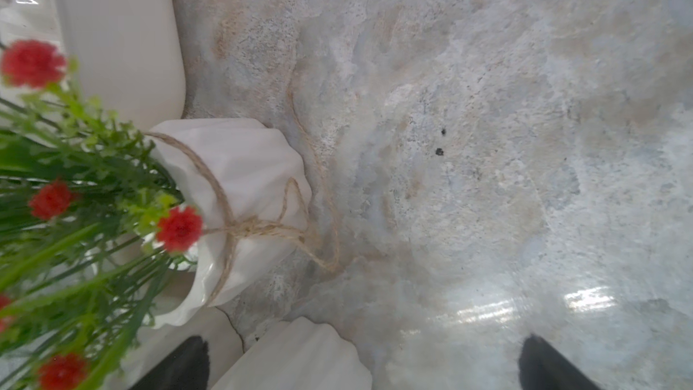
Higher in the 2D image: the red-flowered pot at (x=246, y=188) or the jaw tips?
The red-flowered pot at (x=246, y=188)
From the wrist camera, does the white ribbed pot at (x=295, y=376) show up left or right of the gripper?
Left
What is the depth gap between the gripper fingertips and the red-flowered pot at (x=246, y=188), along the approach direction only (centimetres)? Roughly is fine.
Approximately 8 centimetres
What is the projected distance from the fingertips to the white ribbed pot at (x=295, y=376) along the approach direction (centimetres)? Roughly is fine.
Approximately 6 centimetres
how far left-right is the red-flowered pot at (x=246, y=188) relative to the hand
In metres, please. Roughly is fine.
0.06 metres left
